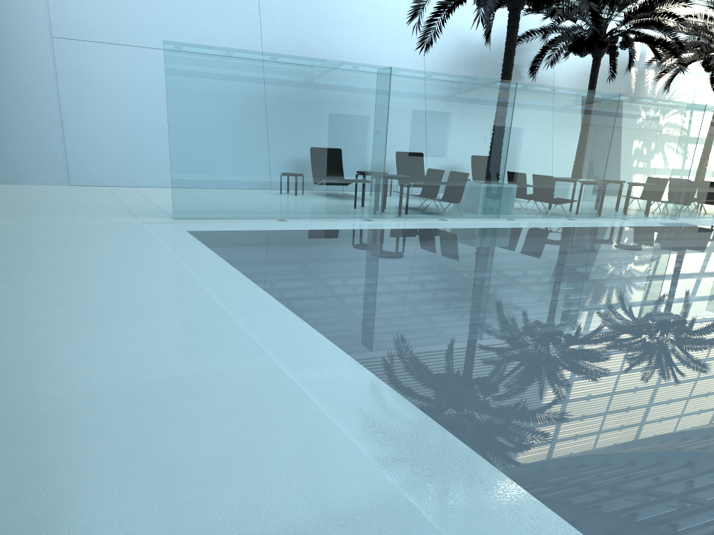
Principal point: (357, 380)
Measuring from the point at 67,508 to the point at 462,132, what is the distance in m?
11.4

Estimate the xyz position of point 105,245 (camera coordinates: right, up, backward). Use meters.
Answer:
(-3.16, 1.70, -7.63)

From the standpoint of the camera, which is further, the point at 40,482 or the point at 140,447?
the point at 140,447

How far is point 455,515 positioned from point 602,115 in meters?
13.4

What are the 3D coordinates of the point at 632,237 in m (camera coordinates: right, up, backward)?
(5.27, 2.75, -11.65)

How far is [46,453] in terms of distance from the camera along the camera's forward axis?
2779 mm

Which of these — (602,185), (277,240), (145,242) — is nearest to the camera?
(145,242)

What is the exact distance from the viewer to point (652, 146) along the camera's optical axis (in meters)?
14.2

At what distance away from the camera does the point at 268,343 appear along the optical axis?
14.7ft

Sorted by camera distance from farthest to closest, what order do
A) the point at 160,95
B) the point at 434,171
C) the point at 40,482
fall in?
the point at 160,95 → the point at 434,171 → the point at 40,482

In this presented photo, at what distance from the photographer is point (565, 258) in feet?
29.2

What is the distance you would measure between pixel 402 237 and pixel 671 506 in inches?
310

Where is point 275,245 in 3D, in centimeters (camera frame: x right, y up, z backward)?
(-115, 191, -858)

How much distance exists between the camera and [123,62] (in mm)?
14647

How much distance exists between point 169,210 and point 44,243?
156 inches

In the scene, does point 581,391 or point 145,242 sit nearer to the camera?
point 581,391

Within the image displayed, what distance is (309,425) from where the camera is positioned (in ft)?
10.5

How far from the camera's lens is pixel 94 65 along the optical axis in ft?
47.2

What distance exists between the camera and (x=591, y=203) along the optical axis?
1397 cm

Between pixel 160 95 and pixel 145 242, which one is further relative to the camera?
pixel 160 95

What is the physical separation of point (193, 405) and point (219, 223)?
291 inches

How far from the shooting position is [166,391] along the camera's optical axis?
11.5ft

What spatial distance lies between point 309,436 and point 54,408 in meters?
1.38
